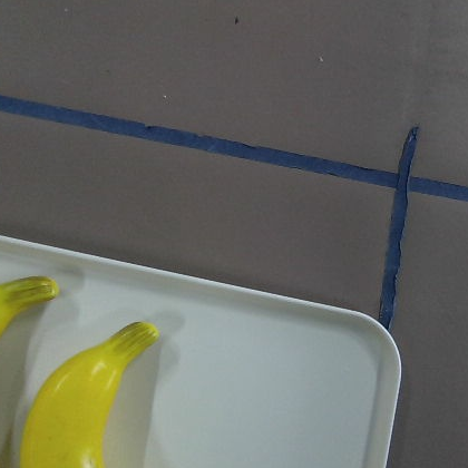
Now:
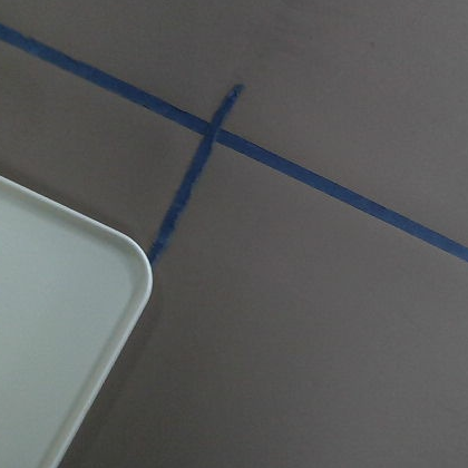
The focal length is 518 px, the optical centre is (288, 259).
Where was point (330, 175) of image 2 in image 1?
out of view
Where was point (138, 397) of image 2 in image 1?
out of view
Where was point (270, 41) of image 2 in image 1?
[432, 77]
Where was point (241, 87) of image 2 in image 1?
[417, 129]
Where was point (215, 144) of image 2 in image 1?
[410, 193]
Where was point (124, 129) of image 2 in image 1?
[319, 203]
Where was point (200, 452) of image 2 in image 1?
out of view
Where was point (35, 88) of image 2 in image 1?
[223, 186]
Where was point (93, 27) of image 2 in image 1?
[261, 110]
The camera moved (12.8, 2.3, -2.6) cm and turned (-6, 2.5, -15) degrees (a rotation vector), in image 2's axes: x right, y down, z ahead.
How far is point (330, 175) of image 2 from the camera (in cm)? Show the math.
In image 1: out of view, so can't triangulate
Depth ≈ 37.8 cm
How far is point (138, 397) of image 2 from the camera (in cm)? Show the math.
In image 1: out of view, so can't triangulate
Depth ≈ 35.2 cm
